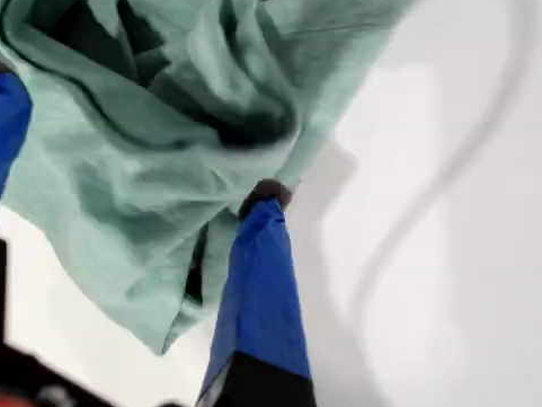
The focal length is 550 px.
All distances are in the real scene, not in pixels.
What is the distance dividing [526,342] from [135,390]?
19.8 cm

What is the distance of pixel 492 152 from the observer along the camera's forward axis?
0.22m

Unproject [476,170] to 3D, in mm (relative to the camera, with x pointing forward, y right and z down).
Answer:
(219, 78, -12)

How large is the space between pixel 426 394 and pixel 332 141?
118mm

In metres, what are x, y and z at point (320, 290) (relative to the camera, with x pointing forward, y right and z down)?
(0.250, 0.022, 0.039)

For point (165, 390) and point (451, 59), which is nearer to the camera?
point (451, 59)

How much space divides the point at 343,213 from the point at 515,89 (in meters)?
0.08

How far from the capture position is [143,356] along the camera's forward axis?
293 mm

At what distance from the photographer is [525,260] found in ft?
0.72

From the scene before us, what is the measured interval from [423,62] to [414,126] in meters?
0.02

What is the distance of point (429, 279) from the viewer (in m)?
0.23

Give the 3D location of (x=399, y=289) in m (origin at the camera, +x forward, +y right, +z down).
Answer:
(0.239, 0.055, 0.037)

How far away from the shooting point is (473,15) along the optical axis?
0.21 m

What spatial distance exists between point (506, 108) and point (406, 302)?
87 mm

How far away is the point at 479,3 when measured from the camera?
207 millimetres

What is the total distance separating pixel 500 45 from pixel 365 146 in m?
0.06

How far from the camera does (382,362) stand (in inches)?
9.77

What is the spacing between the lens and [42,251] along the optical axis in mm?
299

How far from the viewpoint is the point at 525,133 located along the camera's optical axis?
211mm
